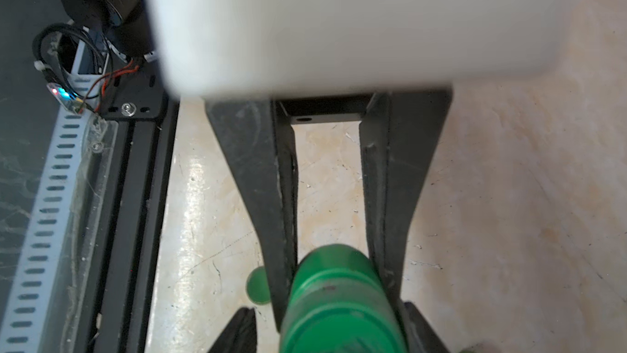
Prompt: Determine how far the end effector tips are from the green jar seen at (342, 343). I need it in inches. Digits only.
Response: 0.7

